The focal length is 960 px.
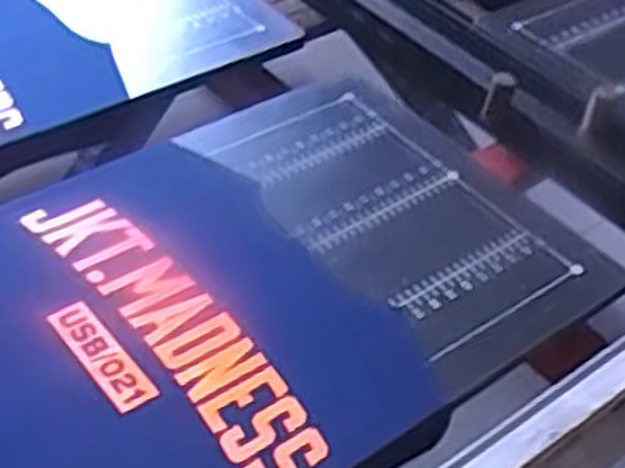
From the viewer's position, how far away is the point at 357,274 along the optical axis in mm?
851

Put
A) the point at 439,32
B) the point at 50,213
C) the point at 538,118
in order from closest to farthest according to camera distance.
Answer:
the point at 50,213
the point at 538,118
the point at 439,32

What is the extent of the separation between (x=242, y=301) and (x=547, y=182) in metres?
0.355

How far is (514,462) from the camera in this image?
27.12 inches

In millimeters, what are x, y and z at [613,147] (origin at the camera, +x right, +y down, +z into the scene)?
(303, -86, 980)

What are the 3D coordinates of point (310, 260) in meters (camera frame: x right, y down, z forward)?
(-0.002, 0.024, 0.850)

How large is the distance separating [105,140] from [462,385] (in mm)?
439

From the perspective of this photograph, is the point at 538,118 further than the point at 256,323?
Yes

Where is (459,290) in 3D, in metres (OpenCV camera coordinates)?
(0.128, 0.050, 0.839)

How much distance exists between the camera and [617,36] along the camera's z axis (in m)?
1.172

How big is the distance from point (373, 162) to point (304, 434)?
13.19 inches

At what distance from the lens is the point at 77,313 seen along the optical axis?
0.760 metres

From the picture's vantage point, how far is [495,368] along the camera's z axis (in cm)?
79.1

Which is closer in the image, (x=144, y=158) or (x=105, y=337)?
(x=105, y=337)

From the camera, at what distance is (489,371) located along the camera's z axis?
0.788 m

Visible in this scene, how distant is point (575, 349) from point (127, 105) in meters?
0.489

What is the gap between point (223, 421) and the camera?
0.715 metres

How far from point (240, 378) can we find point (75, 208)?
0.234 m

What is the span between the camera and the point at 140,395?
72.0cm

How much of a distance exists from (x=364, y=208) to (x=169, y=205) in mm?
182

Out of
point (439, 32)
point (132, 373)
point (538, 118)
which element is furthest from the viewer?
point (439, 32)

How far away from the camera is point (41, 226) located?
845mm

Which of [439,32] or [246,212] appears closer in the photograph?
[246,212]
